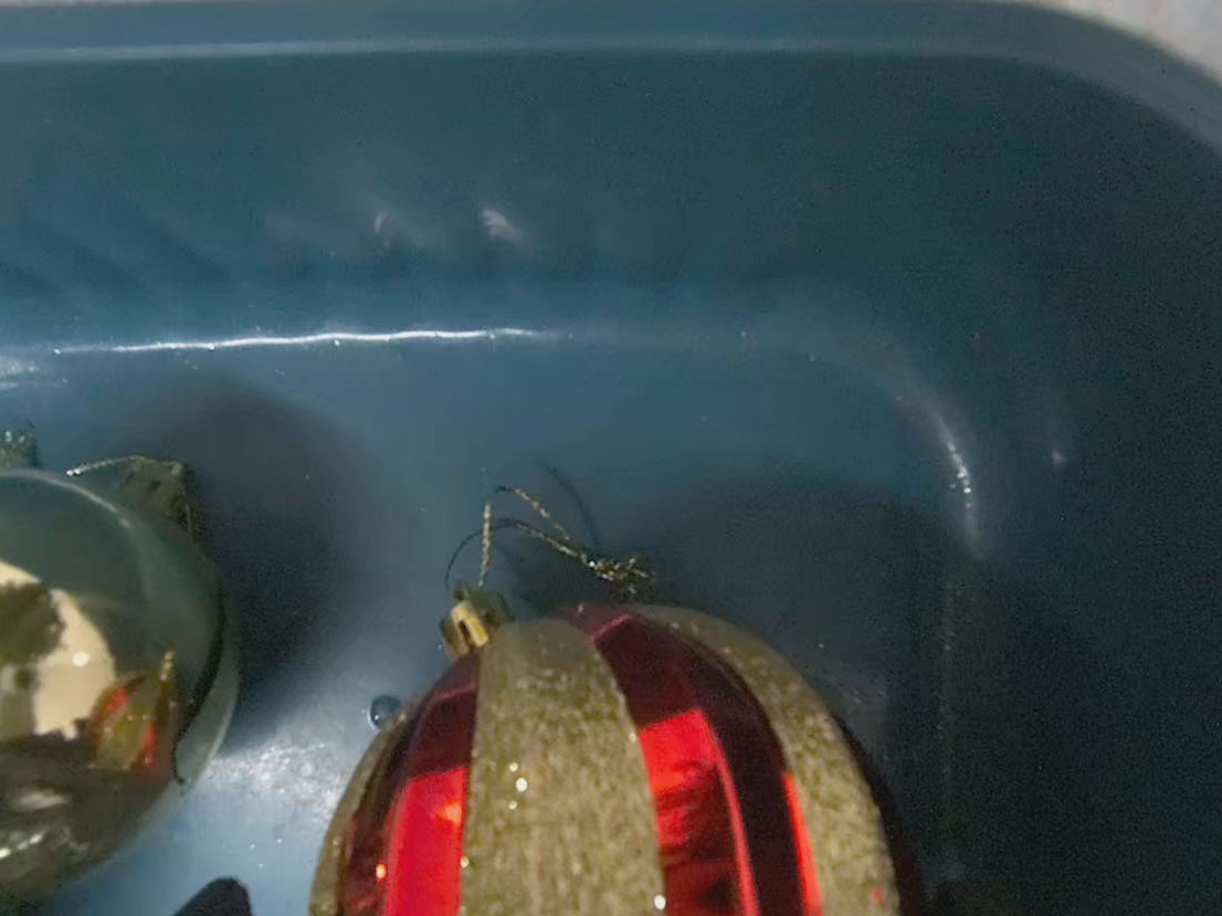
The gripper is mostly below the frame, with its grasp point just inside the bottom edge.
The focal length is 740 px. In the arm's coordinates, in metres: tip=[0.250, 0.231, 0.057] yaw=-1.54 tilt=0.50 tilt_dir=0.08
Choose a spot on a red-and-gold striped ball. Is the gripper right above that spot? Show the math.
Red-and-gold striped ball: at (609, 893)
Going straight down, the gripper lands at: (591, 912)
Gap right in the image ~ 0.002 m
Gap up in the image ~ 0.012 m
Image right, in the arm's axes = (cos(yaw), sin(yaw)) = (cos(-1.54), sin(-1.54)) = (0.031, -1.000)
Image up, in the arm's axes = (-sin(yaw), cos(yaw)) = (1.000, 0.031)
Move = gap right * image right + gap up * image up = 0.002 * (0.031, -1.000) + 0.012 * (1.000, 0.031) = (0.012, -0.002) m
Target = tip + move = (0.250, 0.231) + (0.012, -0.002) = (0.262, 0.229) m
Distance to move = sqrt(0.012**2 + (-0.002)**2) = 0.012 m
Lined up (within 0.02 m)? 0.012 < 0.02, so yes
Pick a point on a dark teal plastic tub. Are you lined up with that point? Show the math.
Dark teal plastic tub: at (940, 330)
Going straight down, the gripper lands at: (591, 912)
Gap right in the image ~ 0.056 m
Gap up in the image ~ 0.076 m
Image right, in the arm's axes = (cos(yaw), sin(yaw)) = (cos(-1.54), sin(-1.54)) = (0.031, -1.000)
Image up, in the arm's axes = (-sin(yaw), cos(yaw)) = (1.000, 0.031)
Move = gap right * image right + gap up * image up = 0.056 * (0.031, -1.000) + 0.076 * (1.000, 0.031) = (0.078, -0.054) m
Target = tip + move = (0.250, 0.231) + (0.078, -0.054) = (0.328, 0.177) m
Distance to move = sqrt(0.078**2 + (-0.054)**2) = 0.095 m
Lined up (within 0.02 m)? 0.095 >= 0.02, so no
